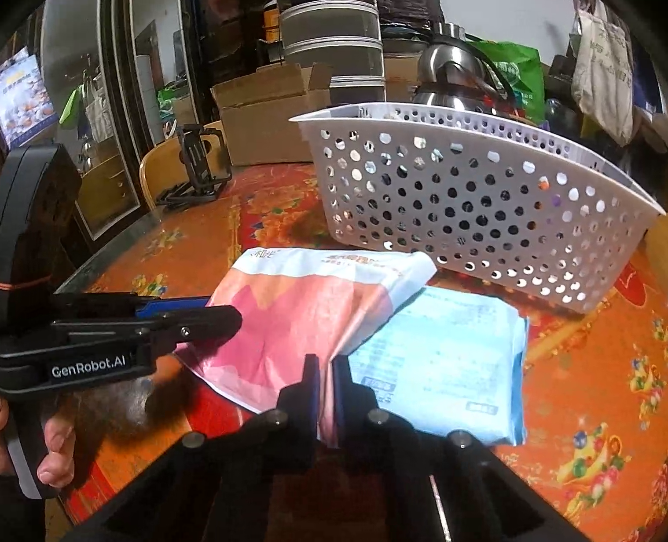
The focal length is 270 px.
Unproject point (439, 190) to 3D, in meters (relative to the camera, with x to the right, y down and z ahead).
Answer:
(0.068, -0.053, 0.162)

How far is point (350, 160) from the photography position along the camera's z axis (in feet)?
0.594

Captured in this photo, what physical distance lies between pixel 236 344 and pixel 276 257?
62 mm

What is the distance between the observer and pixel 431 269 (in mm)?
150

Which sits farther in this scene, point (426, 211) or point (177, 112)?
point (177, 112)

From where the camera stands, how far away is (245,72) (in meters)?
0.915

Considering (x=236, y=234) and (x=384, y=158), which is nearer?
(x=384, y=158)

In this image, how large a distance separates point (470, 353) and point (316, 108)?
0.480m

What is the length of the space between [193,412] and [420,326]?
0.487 feet

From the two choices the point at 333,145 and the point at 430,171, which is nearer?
the point at 430,171

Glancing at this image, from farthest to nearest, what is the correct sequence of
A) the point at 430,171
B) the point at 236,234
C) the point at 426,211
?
the point at 236,234, the point at 426,211, the point at 430,171

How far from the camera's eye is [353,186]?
0.195m

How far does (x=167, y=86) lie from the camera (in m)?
1.357

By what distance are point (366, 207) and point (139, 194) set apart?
0.839 m

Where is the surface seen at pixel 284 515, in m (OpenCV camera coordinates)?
(-0.023, 0.120, 0.091)

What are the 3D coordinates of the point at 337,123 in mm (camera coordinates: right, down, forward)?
(3, -101, 165)

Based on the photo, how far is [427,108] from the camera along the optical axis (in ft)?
0.942

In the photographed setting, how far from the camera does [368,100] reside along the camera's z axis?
0.525 meters

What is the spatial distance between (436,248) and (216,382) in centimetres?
17.9

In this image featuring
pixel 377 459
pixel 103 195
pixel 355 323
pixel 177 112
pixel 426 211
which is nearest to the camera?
pixel 377 459

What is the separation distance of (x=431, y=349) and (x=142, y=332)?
13.5 centimetres

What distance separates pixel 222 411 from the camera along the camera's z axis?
0.454ft

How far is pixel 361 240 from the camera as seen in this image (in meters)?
0.233
